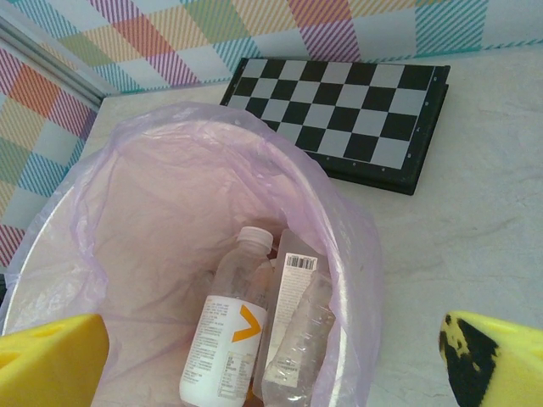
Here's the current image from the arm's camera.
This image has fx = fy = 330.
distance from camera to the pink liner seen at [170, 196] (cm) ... 32.3
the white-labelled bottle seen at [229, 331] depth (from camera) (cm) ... 32.1
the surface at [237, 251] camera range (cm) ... 37.5
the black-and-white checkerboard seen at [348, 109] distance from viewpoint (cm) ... 49.1
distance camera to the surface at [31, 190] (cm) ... 76.9
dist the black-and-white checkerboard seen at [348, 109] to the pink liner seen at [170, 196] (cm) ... 30.2
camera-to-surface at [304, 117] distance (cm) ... 51.9
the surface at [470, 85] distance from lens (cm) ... 47.1
